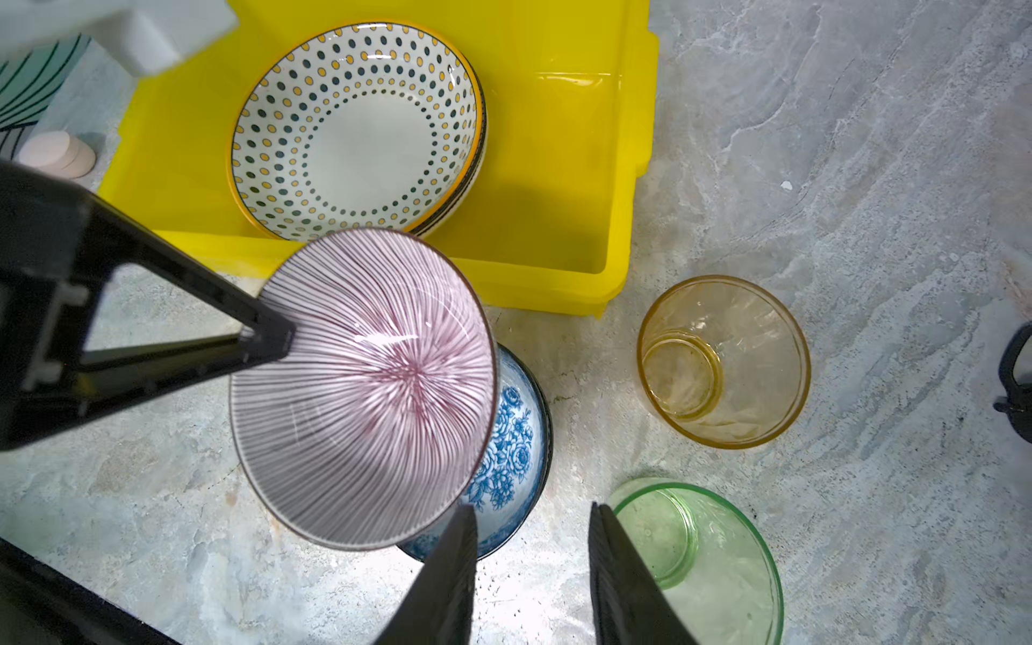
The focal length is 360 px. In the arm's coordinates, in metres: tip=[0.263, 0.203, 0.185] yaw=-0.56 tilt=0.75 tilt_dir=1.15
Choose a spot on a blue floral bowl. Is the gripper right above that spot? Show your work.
Blue floral bowl: at (516, 441)
Going straight down, the gripper lands at: (551, 475)
Error right in the picture ≈ -0.019 m
Error up in the picture ≈ 0.015 m
Picture right, in the arm's axes = (cos(yaw), sin(yaw)) = (cos(-0.56), sin(-0.56)) = (0.847, -0.531)
Picture up, in the arm's axes = (-sin(yaw), cos(yaw)) = (0.531, 0.847)
Move = error right × picture right + error up × picture up = -0.019 × (0.847, -0.531) + 0.015 × (0.531, 0.847) = (-0.008, 0.023) m
Goal = tip + move = (0.263, 0.203) + (-0.008, 0.023) = (0.255, 0.226) m
Length of the move = √((-0.008)² + 0.023²) = 0.024 m
Lined up (within 0.02 m)? 0.024 ≥ 0.02, so no
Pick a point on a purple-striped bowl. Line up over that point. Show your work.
Purple-striped bowl: at (363, 391)
Going straight down, the gripper lands at: (551, 475)
Error right in the picture ≈ -0.089 m
Error up in the picture ≈ 0.039 m
Picture right, in the arm's axes = (cos(yaw), sin(yaw)) = (cos(-0.56), sin(-0.56)) = (0.847, -0.531)
Picture up, in the arm's axes = (-sin(yaw), cos(yaw)) = (0.531, 0.847)
Move = error right × picture right + error up × picture up = -0.089 × (0.847, -0.531) + 0.039 × (0.531, 0.847) = (-0.055, 0.080) m
Goal = tip + move = (0.263, 0.203) + (-0.055, 0.080) = (0.208, 0.283) m
Length of the move = √((-0.055)² + 0.080²) = 0.097 m
Lined up already (within 0.02 m)? 0.097 ≥ 0.02, so no
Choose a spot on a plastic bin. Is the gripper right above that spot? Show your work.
Plastic bin: at (558, 167)
Going straight down, the gripper lands at: (551, 475)
Error right in the picture ≈ 0.006 m
Error up in the picture ≈ 0.228 m
Picture right, in the arm's axes = (cos(yaw), sin(yaw)) = (cos(-0.56), sin(-0.56)) = (0.847, -0.531)
Picture up, in the arm's axes = (-sin(yaw), cos(yaw)) = (0.531, 0.847)
Move = error right × picture right + error up × picture up = 0.006 × (0.847, -0.531) + 0.228 × (0.531, 0.847) = (0.126, 0.190) m
Goal = tip + move = (0.263, 0.203) + (0.126, 0.190) = (0.389, 0.393) m
Length of the move = √(0.126² + 0.190²) = 0.228 m
Lined up (within 0.02 m)? 0.228 ≥ 0.02, so no
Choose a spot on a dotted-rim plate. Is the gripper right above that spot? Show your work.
Dotted-rim plate: at (358, 140)
Going straight down, the gripper lands at: (551, 475)
Error right in the picture ≈ -0.168 m
Error up in the picture ≈ 0.249 m
Picture right, in the arm's axes = (cos(yaw), sin(yaw)) = (cos(-0.56), sin(-0.56)) = (0.847, -0.531)
Picture up, in the arm's axes = (-sin(yaw), cos(yaw)) = (0.531, 0.847)
Move = error right × picture right + error up × picture up = -0.168 × (0.847, -0.531) + 0.249 × (0.531, 0.847) = (-0.010, 0.300) m
Goal = tip + move = (0.263, 0.203) + (-0.010, 0.300) = (0.253, 0.503) m
Length of the move = √((-0.010)² + 0.300²) = 0.300 m
Lined up (within 0.02 m)? 0.300 ≥ 0.02, so no
